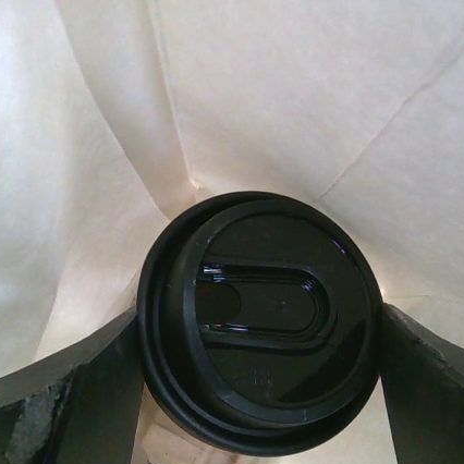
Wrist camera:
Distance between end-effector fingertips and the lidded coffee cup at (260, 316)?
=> The gap is 25mm.
